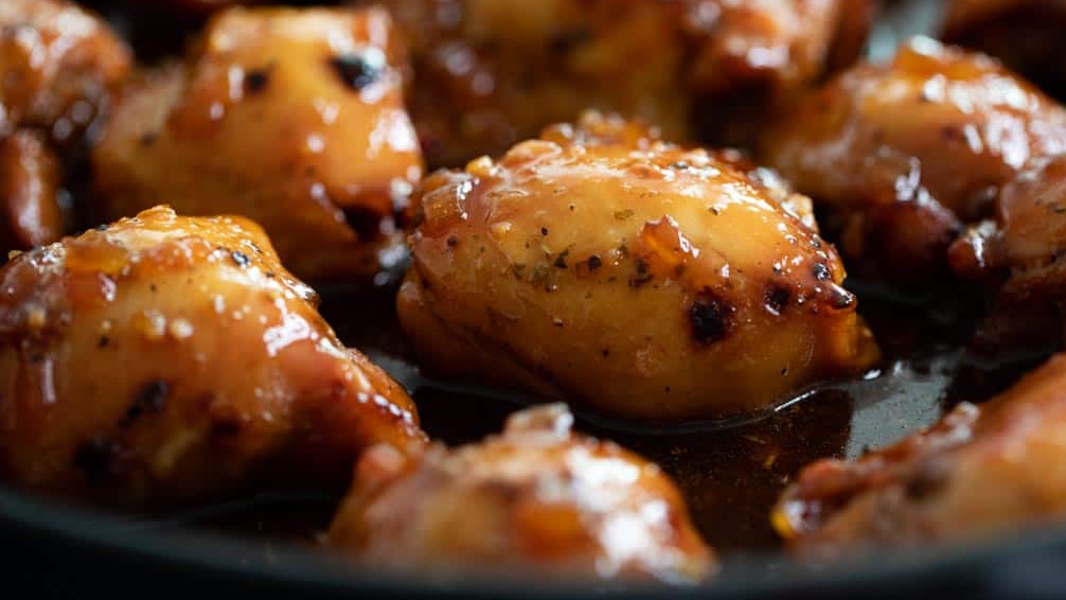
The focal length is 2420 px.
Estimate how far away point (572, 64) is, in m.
0.535
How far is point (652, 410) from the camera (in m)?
0.453
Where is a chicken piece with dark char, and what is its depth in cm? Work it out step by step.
Location: (627, 278)
Endpoints: (413, 248), (856, 313)
Apparent size = sqrt((856 - 413)**2 + (313 - 248)**2) = 448 px
Physical size ~ 8.3 cm
Depth = focal length * physical size / apparent size = 2420 * 8.3 / 448 = 44.8 cm
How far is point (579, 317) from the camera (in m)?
0.445
